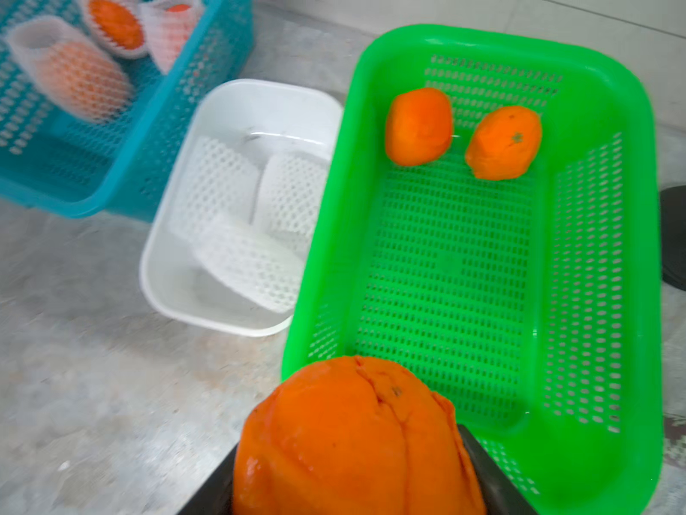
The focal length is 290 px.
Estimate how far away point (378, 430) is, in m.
0.069
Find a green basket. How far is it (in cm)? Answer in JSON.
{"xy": [487, 36], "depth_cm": 28.0}
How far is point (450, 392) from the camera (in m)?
0.295
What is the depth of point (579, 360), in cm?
25.4
